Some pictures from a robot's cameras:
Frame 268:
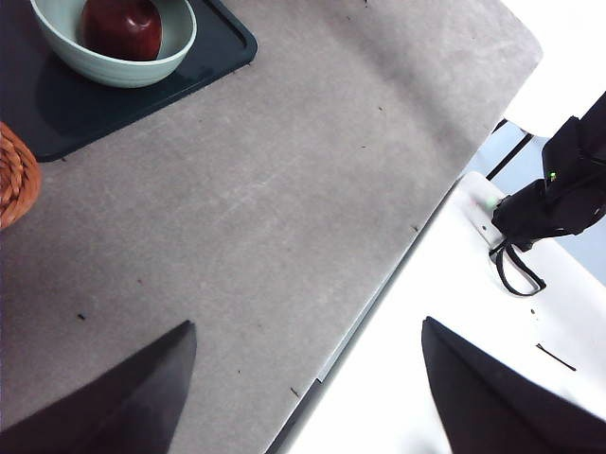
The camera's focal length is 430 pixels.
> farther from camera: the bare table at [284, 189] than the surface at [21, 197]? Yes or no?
Yes.
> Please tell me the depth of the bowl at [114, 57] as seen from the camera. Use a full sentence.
The distance from the camera to the bowl at [114, 57] is 0.348 meters.
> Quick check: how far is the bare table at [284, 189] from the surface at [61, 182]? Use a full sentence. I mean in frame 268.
In the real scene, the bare table at [284, 189] and the surface at [61, 182] are separated by 0.182 meters, point to point.
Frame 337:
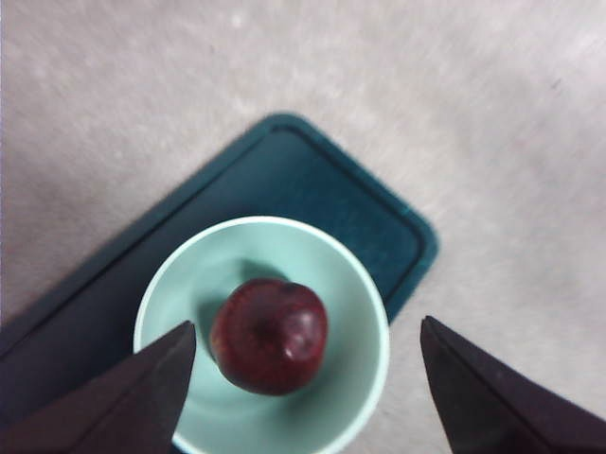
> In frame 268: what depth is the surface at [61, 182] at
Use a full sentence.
The surface at [61, 182] has a depth from the camera of 0.319 meters.
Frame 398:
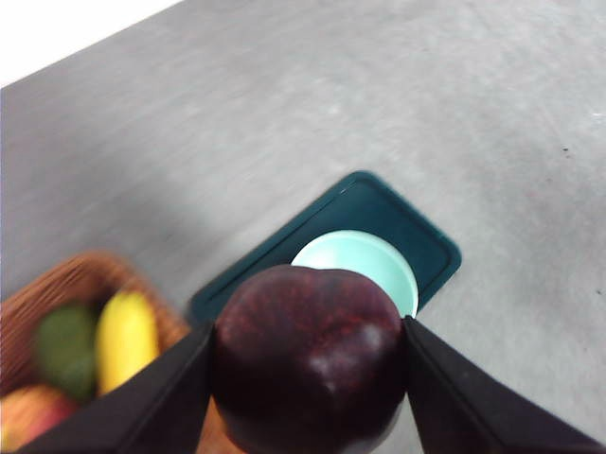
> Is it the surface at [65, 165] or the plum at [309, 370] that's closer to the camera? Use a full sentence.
Between the surface at [65, 165] and the plum at [309, 370], the lens is nearest to the plum at [309, 370].
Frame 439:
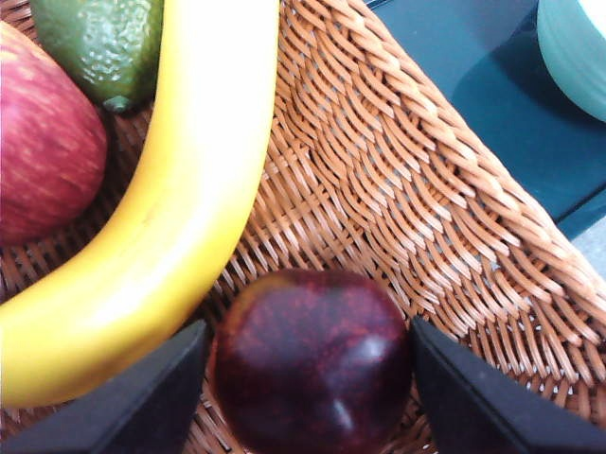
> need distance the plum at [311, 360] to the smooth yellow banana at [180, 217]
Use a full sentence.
The straight-line distance between the plum at [311, 360] and the smooth yellow banana at [180, 217] is 0.060 meters.
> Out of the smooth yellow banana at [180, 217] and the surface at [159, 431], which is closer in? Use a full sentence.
Comparing the smooth yellow banana at [180, 217] with the surface at [159, 431], the nearer to the camera is the surface at [159, 431].
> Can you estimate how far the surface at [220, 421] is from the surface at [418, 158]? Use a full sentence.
In the real scene, the surface at [418, 158] and the surface at [220, 421] are separated by 0.122 meters, point to point.
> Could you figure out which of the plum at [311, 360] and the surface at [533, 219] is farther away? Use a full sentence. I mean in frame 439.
When the plum at [311, 360] and the surface at [533, 219] are compared by camera distance, the farther is the surface at [533, 219].
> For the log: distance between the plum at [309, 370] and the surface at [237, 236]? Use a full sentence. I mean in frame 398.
The distance of the plum at [309, 370] from the surface at [237, 236] is about 0.373 meters.
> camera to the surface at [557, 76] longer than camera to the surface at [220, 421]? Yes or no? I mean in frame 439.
Yes.
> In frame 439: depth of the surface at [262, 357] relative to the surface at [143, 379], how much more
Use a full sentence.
How much farther the surface at [262, 357] is than the surface at [143, 379] from the camera: 0.021 meters.
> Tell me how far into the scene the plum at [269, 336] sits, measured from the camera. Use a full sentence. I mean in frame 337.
The distance from the camera to the plum at [269, 336] is 0.206 meters.
